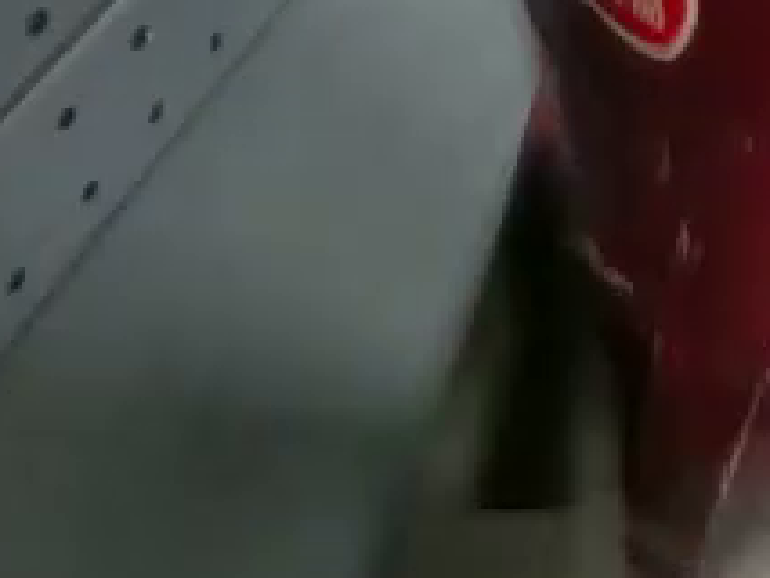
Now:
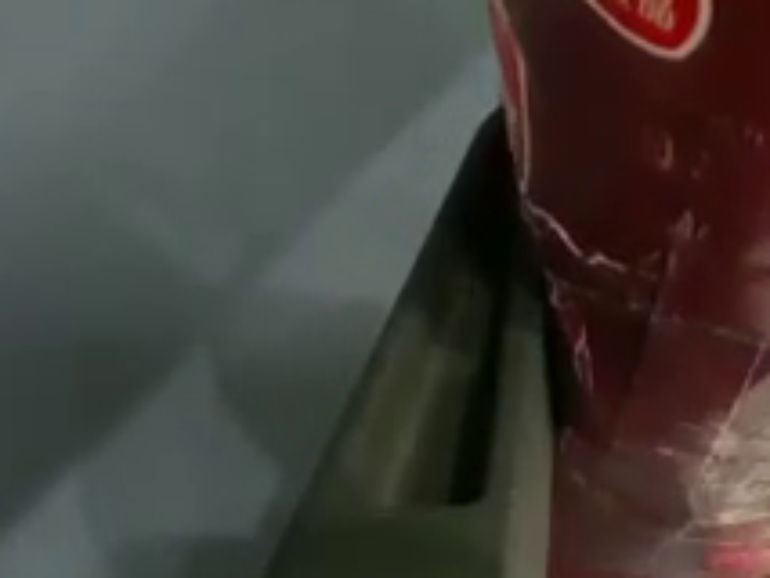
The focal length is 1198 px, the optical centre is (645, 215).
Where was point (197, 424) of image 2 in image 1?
out of view
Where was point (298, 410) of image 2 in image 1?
out of view
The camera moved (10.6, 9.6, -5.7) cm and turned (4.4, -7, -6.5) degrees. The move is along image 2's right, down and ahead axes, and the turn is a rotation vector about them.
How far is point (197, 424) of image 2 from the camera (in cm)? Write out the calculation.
Match in image 1: out of view, so can't triangulate
Depth by eye ~ 24.6 cm
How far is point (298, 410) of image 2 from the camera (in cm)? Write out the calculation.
Match in image 1: out of view, so can't triangulate
Depth by eye ~ 25.2 cm
